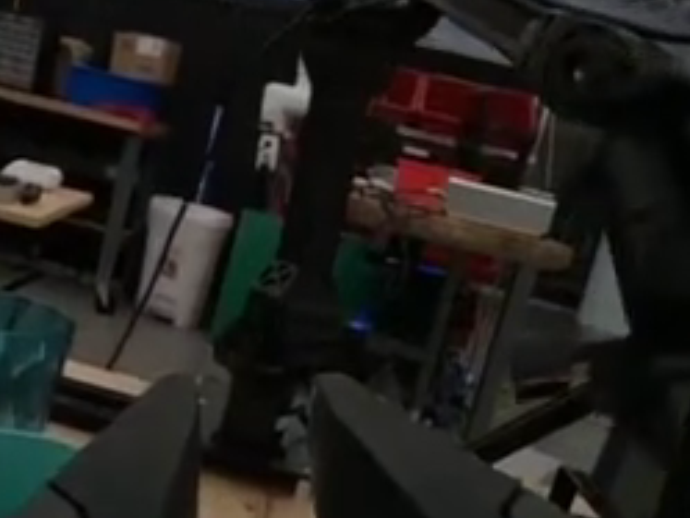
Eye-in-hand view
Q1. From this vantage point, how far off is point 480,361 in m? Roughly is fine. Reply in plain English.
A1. 3.5 meters, roughly.

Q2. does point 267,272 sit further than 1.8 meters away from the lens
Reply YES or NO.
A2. NO

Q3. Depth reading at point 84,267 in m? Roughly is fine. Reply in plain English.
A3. 3.7 meters, roughly.

